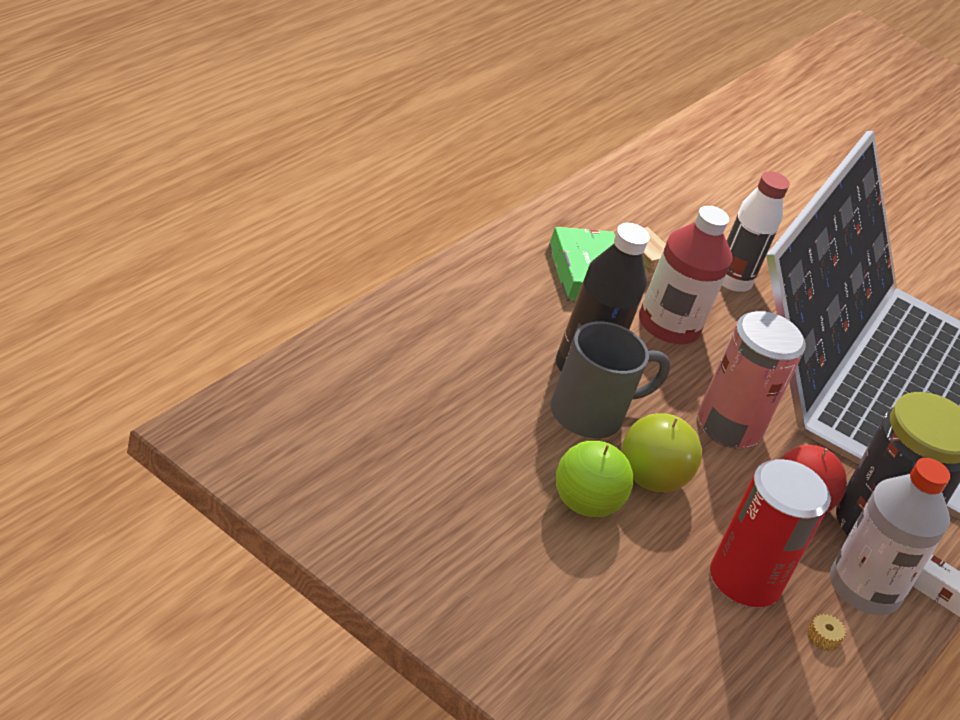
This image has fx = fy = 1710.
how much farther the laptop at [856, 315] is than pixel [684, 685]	0.4 metres
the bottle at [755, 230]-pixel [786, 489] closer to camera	pixel [786, 489]
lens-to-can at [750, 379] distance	1.6 metres
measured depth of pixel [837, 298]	1.7 metres
